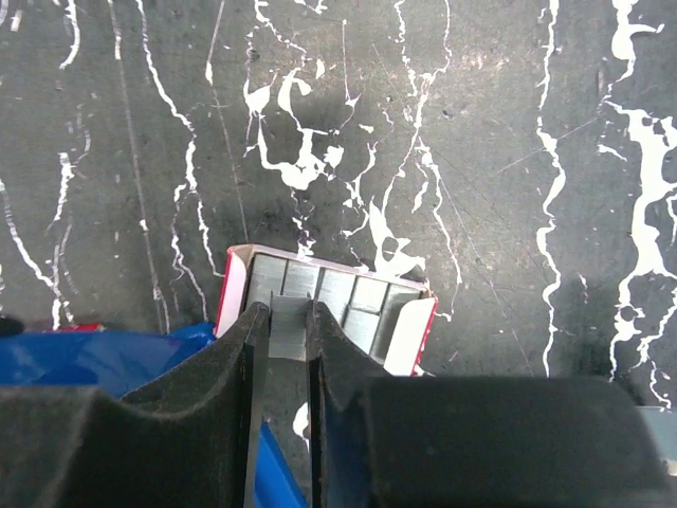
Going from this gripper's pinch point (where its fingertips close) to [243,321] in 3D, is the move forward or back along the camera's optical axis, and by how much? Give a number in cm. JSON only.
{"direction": "back", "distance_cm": 2.3}

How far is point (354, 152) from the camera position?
17.0 centimetres

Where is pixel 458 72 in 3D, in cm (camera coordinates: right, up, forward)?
(4.2, 6.3, 16.3)

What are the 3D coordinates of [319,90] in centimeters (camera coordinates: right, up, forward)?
(-0.7, 5.8, 16.4)

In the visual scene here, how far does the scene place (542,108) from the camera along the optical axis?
6.57 inches

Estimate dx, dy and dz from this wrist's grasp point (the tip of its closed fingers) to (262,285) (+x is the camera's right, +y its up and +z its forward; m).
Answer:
(-0.012, 0.007, 0.027)

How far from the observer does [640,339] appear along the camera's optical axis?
0.193 meters

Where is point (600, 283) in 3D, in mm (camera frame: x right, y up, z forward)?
(103, -12, 186)

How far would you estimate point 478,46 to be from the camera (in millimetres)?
161

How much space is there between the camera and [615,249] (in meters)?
0.182

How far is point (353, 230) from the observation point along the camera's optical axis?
0.178m

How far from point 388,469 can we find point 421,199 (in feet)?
0.489

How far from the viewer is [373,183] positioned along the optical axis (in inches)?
6.82

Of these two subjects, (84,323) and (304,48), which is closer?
(304,48)

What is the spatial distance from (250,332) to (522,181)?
117 mm

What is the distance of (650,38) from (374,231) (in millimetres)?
113

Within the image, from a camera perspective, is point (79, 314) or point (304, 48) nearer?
point (304, 48)

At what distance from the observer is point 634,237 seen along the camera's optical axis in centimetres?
18.1

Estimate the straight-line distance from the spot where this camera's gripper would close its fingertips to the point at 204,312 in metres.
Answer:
0.055

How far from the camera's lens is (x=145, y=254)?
18.0 cm

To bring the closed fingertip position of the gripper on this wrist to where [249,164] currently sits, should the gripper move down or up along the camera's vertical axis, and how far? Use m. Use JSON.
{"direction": "up", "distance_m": 0.053}

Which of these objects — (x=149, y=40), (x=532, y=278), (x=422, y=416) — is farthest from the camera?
(x=532, y=278)

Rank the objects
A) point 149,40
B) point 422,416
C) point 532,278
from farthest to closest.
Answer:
1. point 532,278
2. point 149,40
3. point 422,416

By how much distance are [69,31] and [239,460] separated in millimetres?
156

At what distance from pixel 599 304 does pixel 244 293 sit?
141 mm

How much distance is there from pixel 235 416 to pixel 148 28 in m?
0.137
